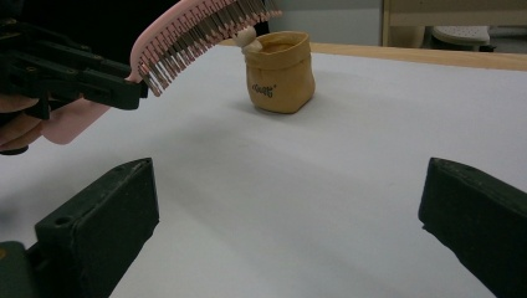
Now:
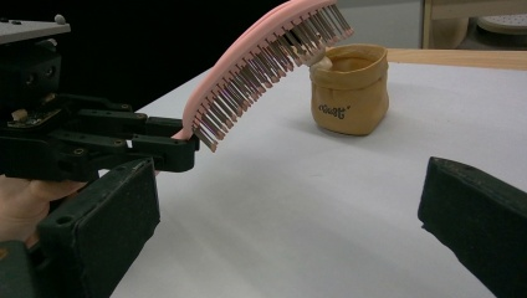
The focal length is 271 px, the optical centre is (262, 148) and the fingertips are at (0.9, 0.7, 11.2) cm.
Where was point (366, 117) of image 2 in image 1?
[290, 96]
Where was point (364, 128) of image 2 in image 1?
[290, 106]
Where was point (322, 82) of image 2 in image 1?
[252, 63]
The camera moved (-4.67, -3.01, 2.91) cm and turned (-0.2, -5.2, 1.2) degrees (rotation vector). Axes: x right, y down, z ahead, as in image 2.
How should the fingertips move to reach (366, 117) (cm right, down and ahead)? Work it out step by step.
In image 1: (290, 96)
Lens distortion: small
With the camera's turn undone = (290, 96) rotated by (0.2, 5.2, -1.2) degrees = (314, 93)
Parallax in x = 314 − 366 = -52 px
Pixels from centre = 314 − 262 = 52 px
Depth = (focal length × move right − pixels from centre × move ahead) ÷ parallax = (271 × (-4.67) − 52 × 2.91) ÷ (-52) = (-1265.57 − 151.32) ÷ (-52) = -1416.89 ÷ (-52) = 27.2 cm
Right of the camera = (x − centre x) × depth ÷ focal length = (366 − 262) × 27.2 ÷ 271 = 10.4 cm
Down from the camera = (y − centre y) × depth ÷ focal length = (117 − 148) × 27.2 ÷ 271 = -3.1 cm
From the fingertips = (right, down, depth) − fingertips = (10.4, -3.1, 27.2) − (0.9, 0.7, 11.2) = (9.5, -3.8, 16.0) cm
Between the fingers? no
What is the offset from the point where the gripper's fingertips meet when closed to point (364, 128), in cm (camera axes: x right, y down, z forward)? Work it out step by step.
In image 1: (290, 106)
Lens distortion: small
With the camera's turn undone = (290, 106) rotated by (0.2, 5.2, -1.2) degrees = (314, 104)
Parallax in x = 314 − 364 = -50 px
Pixels from centre = 314 − 262 = 52 px
Depth = (focal length × move right − pixels from centre × move ahead) ÷ parallax = (271 × (-4.67) − 52 × 2.91) ÷ (-50) = (-1265.57 − 151.32) ÷ (-50) = -1416.89 ÷ (-50) = 28.3 cm
Right of the camera = (x − centre x) × depth ÷ focal length = (364 − 262) × 28.3 ÷ 271 = 10.7 cm
Down from the camera = (y − centre y) × depth ÷ focal length = (128 − 148) × 28.3 ÷ 271 = -2.1 cm
From the fingertips = (right, down, depth) − fingertips = (10.7, -2.1, 28.3) − (0.9, 0.7, 11.2) = (9.8, -2.8, 17.1) cm
Between the fingers? no
